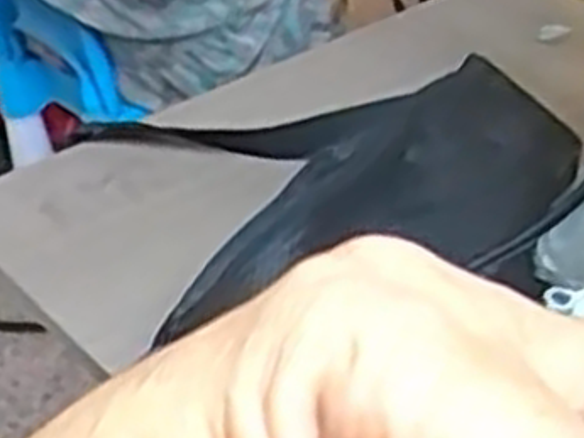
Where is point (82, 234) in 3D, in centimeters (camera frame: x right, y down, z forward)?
(-12.8, 1.0, 79.8)

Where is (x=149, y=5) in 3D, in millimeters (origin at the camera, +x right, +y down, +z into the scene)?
(-149, -224, 1384)

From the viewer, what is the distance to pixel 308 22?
4.869 ft

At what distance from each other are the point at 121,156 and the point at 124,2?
570 mm

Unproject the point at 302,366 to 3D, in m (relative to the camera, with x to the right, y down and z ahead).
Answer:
(0.001, 0.016, 0.140)

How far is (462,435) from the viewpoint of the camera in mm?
131

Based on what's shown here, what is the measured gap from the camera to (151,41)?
4.593 feet

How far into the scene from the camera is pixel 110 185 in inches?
32.14

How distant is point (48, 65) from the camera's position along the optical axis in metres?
1.54

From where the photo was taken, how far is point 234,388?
0.14 m

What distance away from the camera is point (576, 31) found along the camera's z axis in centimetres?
90.8

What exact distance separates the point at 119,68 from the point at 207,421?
4.300 feet

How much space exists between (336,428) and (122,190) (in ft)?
2.26

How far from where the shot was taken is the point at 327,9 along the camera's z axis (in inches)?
58.91

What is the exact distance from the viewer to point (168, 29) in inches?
54.93
